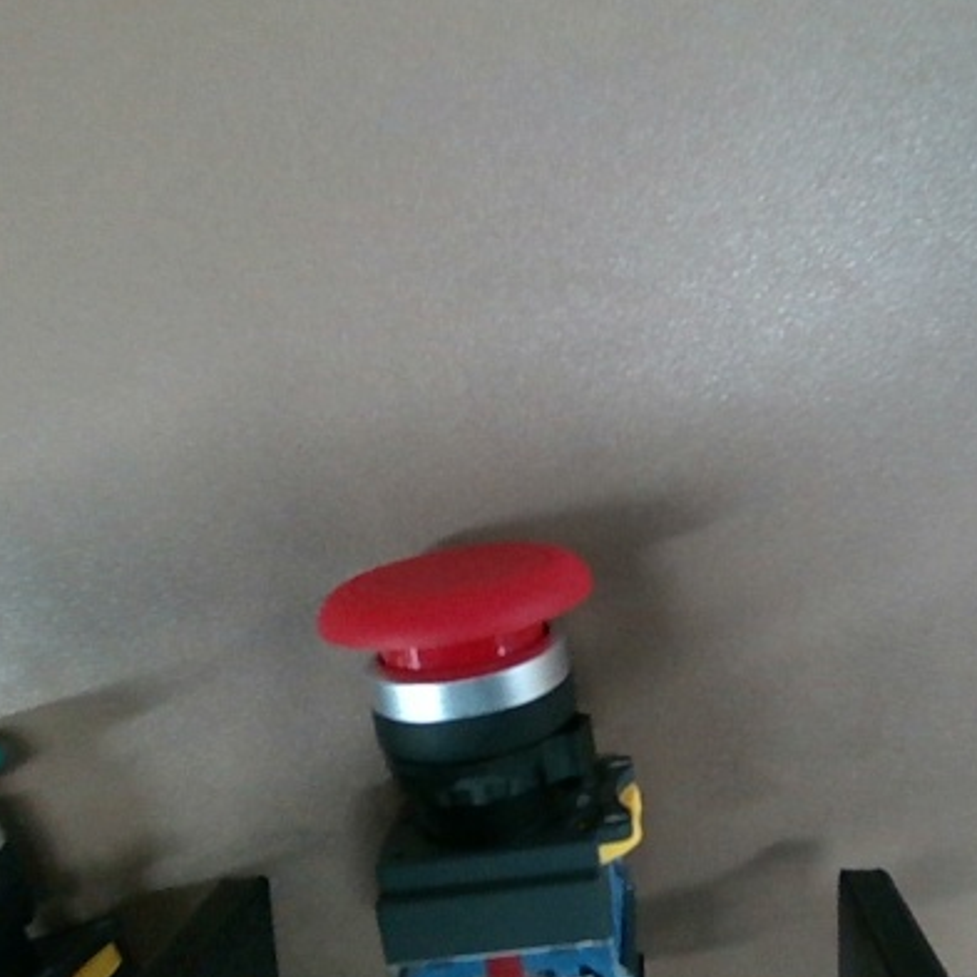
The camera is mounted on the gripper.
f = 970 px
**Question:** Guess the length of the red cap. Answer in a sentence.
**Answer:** It comes to about 1.6 inches.

